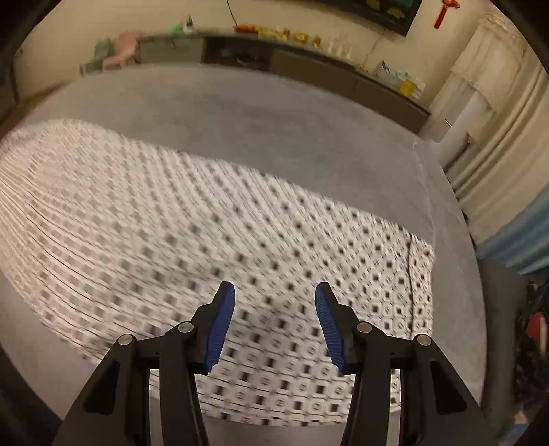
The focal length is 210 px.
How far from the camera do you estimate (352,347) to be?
65 mm

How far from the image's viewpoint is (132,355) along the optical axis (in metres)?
0.053

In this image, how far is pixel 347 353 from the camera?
62 mm

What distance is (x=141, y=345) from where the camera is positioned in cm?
6.1

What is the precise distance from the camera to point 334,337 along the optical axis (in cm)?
7.5

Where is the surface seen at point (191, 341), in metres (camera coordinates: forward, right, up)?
(0.065, -0.030, -0.039)

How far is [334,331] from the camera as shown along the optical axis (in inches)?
3.01

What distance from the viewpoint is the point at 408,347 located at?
60 mm

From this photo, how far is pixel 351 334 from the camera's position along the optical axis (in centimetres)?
7.0

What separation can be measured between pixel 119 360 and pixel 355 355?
0.084m

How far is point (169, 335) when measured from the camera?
0.065 metres

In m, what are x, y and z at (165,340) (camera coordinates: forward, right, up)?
(0.062, -0.040, -0.039)

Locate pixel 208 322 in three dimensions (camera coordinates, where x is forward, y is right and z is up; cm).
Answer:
(7.5, -2.6, -3.5)
